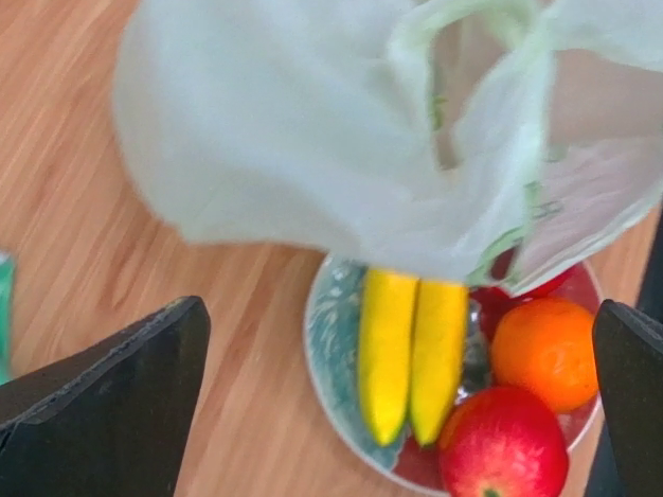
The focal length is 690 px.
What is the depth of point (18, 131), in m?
0.497
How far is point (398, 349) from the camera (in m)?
0.441
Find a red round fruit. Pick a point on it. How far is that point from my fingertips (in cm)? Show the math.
Where the fingertips would meet: pixel (400, 322), depth ≈ 14.9 cm
Red round fruit: pixel (502, 454), depth ≈ 38.9 cm
Ahead = object depth − fingertip depth = 38.9 − 14.9 = 24.0 cm
Right of the fingertips ≈ 5.7 cm
Down from the fingertips ≈ 10.6 cm
Total distance = √(ahead² + right² + down²) = √(24.0² + 5.7² + 10.6²) = 26.8 cm
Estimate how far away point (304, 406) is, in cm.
47.6
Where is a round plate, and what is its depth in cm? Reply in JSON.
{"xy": [318, 339], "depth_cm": 46.4}
